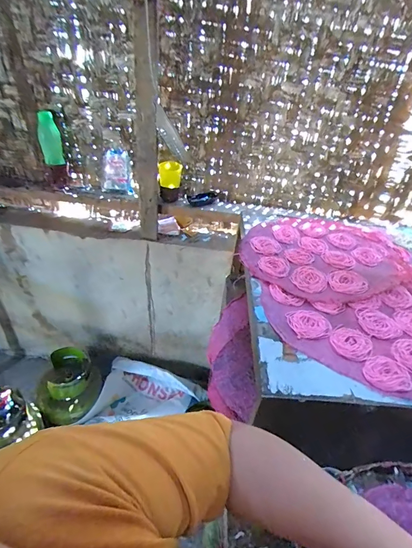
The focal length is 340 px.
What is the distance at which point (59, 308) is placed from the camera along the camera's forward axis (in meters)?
1.419

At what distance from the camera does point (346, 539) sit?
24.0 cm

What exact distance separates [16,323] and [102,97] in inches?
40.39

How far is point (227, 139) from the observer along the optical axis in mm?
1143

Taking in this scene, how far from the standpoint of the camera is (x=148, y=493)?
0.252 m

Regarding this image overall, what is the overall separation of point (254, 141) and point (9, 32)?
78.4 centimetres

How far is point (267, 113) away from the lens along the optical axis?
1.082 metres

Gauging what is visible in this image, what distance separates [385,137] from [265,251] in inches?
25.62

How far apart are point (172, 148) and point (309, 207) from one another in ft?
1.855

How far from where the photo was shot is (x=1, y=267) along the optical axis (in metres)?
1.292

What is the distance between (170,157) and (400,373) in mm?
946

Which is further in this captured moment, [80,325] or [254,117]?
[80,325]

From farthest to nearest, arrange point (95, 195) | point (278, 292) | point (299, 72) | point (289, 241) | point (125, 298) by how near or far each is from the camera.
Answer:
point (125, 298) → point (95, 195) → point (299, 72) → point (289, 241) → point (278, 292)

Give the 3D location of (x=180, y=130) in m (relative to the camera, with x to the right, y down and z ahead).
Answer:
(-0.085, -0.477, 1.120)

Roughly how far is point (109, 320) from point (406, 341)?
3.790 feet

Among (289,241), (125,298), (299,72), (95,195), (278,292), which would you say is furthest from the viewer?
(125,298)

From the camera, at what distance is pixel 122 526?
211mm

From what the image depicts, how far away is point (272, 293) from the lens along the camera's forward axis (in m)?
0.687

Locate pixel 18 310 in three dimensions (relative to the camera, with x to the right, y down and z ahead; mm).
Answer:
(-791, 153, 1419)

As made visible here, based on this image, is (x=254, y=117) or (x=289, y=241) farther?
(x=254, y=117)

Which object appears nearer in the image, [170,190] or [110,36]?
[110,36]

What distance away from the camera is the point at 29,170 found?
3.989ft

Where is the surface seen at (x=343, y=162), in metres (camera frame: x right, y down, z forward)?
(0.472, -0.381, 1.155)
